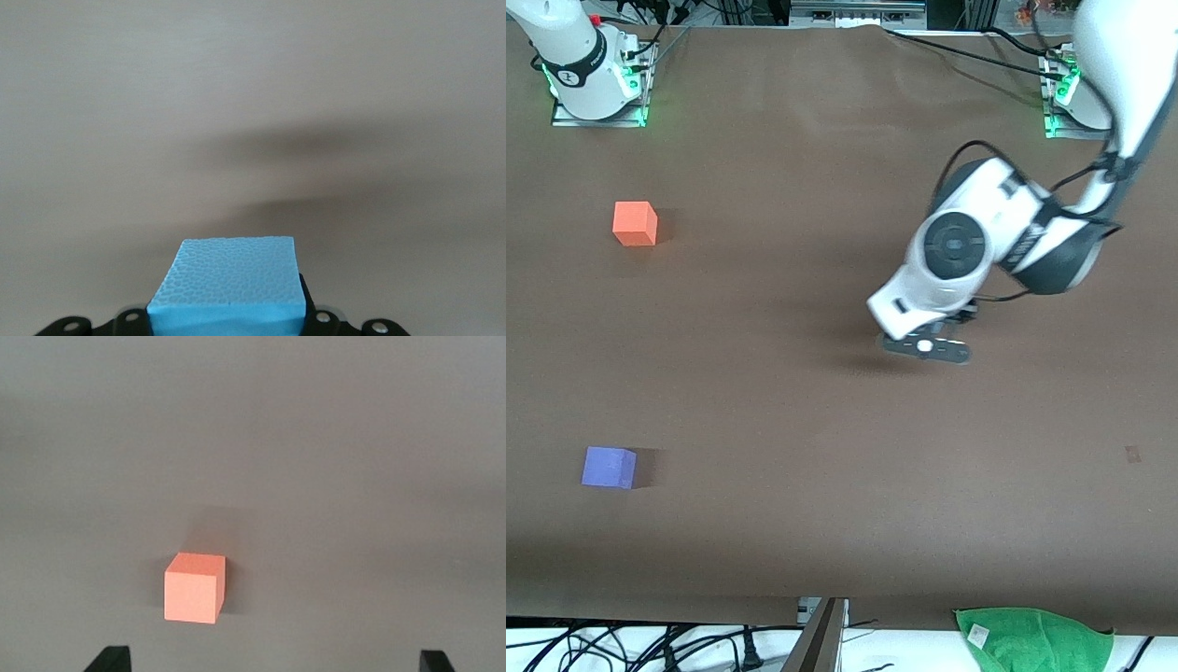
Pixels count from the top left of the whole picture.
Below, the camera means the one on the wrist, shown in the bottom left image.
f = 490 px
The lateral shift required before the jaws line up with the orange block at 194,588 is 12 cm left.
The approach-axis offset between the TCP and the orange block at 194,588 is 40 cm.
